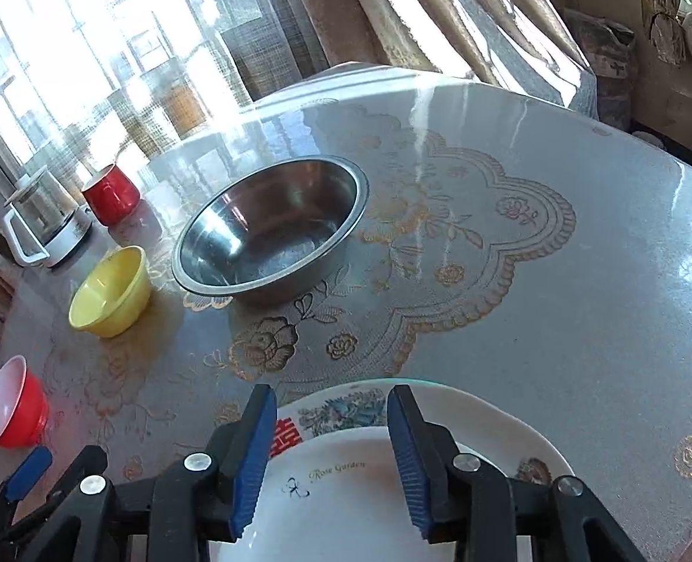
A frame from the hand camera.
**Question:** Say the depth of the floral plate @ 339,550.
**Answer:** ~14.0 centimeters

**Question:** Can you tell me whether the surface at 147,181 or the surface at 593,114 is closer to the camera?
**Answer:** The surface at 147,181

**Question:** The surface at 485,447 is how far from the camera?
**Answer:** ~13.9 centimeters

**Question:** Tell me the distance from the camera to the surface at 41,159.
**Answer:** ~73.0 centimeters

**Question:** Work out how far the surface at 321,31 is from the camera's viewpoint.
**Answer:** ~85.9 centimeters

**Question:** In terms of distance from the camera, by what margin does the surface at 376,31 exceed the surface at 103,222?
**Answer:** ~33.5 centimeters

